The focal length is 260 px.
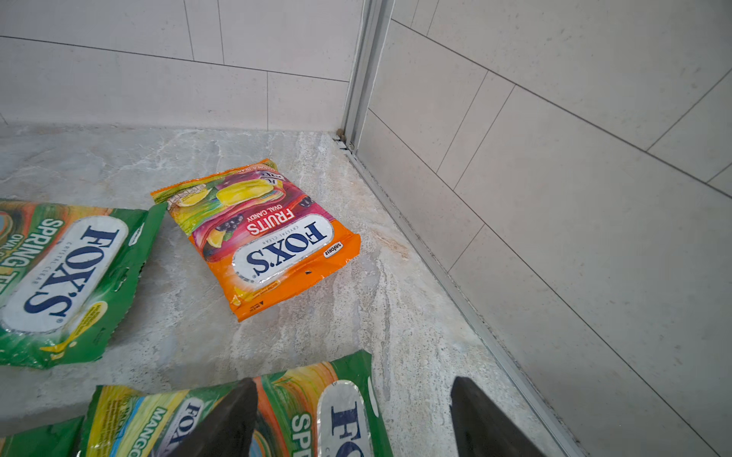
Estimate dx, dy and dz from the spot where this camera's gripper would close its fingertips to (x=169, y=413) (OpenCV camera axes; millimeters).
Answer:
(-99, 34, 40)

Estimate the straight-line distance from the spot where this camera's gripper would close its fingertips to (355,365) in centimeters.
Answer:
9.1

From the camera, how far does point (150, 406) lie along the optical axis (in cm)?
13.6

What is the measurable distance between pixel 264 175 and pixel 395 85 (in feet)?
0.848

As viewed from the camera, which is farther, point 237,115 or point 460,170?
point 237,115

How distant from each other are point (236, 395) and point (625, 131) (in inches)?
11.25

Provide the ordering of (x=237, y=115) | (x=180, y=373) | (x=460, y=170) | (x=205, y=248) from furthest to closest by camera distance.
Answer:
(x=237, y=115) → (x=460, y=170) → (x=205, y=248) → (x=180, y=373)

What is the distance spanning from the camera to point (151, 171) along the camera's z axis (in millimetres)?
294

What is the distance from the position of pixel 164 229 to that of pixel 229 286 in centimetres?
10.9

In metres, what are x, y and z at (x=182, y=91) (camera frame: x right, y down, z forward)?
(-0.242, -0.196, 0.359)

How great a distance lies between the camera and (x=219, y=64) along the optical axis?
361mm

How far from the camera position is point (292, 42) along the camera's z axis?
0.382 metres

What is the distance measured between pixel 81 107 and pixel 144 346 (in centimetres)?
32.9

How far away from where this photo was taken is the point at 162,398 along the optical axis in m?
0.139

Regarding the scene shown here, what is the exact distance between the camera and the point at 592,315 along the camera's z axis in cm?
21.9

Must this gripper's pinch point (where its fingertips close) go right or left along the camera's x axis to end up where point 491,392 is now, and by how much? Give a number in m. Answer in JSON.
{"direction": "right", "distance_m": 0.113}

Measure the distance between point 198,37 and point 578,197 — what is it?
1.513 feet

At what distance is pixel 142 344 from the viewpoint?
7.09 inches

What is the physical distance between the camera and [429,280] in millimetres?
283

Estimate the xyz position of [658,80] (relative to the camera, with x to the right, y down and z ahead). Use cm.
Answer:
(20.2, -10.0, 17.1)

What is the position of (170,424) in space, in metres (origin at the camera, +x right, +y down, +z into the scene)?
(-0.096, 0.088, 0.133)

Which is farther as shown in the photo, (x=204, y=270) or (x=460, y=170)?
(x=460, y=170)

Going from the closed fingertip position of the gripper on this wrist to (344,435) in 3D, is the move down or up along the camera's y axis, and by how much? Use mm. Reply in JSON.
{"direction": "down", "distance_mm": 60}

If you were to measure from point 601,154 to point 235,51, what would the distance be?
1.428ft

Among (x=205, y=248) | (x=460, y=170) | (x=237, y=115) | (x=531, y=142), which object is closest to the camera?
(x=205, y=248)

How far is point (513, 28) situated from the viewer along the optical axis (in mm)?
245

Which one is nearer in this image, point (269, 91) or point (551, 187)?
point (551, 187)
